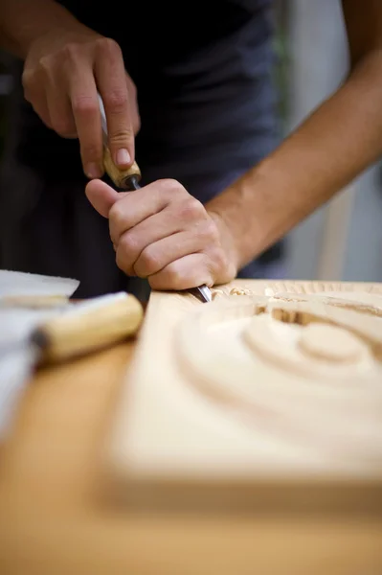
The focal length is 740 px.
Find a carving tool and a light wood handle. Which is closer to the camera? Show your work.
Carving tool: at (133, 184), depth ≈ 64.6 cm
Light wood handle: at (89, 327), depth ≈ 49.8 cm
Compare the depths: 49.8 < 64.6
Closer to the camera: light wood handle
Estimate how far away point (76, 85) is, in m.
0.630
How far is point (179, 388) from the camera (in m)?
0.446
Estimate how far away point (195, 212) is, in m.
0.617
